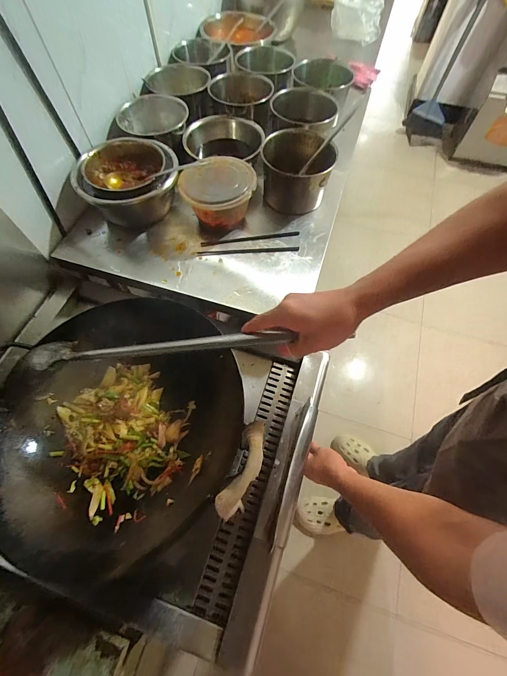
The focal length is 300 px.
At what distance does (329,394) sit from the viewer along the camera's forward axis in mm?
1359

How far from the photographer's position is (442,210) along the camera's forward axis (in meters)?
1.841

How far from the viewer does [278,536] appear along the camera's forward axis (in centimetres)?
50.4

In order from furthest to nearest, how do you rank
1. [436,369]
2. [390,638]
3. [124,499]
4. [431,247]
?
[436,369]
[390,638]
[124,499]
[431,247]

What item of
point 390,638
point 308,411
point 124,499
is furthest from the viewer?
point 390,638

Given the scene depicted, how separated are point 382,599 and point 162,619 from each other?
0.969m

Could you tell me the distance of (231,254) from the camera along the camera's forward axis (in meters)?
0.690

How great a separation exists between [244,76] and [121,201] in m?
0.572

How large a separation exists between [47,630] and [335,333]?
2.065 ft

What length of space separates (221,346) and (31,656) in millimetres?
548

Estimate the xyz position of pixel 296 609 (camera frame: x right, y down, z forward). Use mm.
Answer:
(153, 975, 1067)

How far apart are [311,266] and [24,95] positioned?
63.4 cm

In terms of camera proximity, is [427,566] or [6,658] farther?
[6,658]

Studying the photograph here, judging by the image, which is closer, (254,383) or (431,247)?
(431,247)

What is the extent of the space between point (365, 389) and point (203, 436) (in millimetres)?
1047

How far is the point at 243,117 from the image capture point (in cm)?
79.4

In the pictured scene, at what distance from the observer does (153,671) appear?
2.944ft

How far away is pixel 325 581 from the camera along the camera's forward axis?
42.02 inches

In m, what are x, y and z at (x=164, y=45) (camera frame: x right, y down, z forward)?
(-0.275, -0.903, 0.917)

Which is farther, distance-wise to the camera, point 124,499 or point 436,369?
point 436,369

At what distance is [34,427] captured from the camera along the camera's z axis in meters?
0.538

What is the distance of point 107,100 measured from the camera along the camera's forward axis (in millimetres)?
849

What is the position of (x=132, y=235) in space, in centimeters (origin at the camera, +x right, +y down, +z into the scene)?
(-28.9, -24.5, 70.7)
